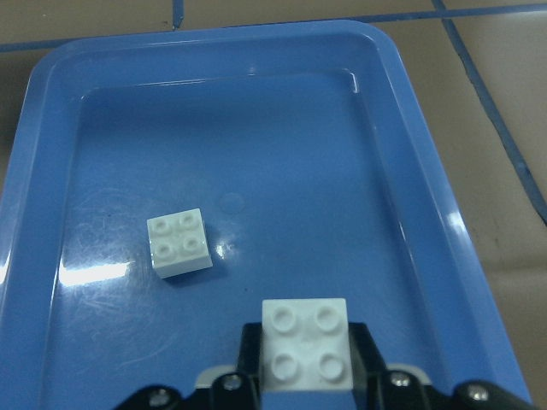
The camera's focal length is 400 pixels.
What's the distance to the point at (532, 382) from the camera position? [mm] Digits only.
215

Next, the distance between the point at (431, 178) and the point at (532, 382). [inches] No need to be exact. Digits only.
5

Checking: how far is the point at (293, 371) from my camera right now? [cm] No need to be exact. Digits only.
14

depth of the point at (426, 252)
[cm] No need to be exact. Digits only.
24

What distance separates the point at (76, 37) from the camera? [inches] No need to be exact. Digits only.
14

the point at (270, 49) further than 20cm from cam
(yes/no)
yes

